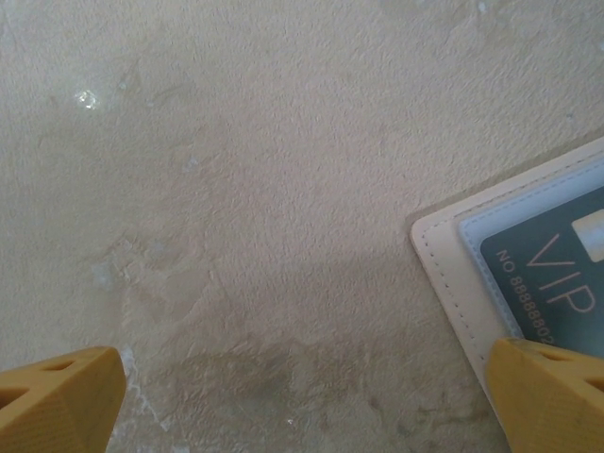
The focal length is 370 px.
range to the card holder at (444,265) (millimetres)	101
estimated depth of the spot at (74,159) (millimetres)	120
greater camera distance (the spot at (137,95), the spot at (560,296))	spot at (137,95)
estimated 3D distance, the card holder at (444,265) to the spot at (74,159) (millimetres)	120
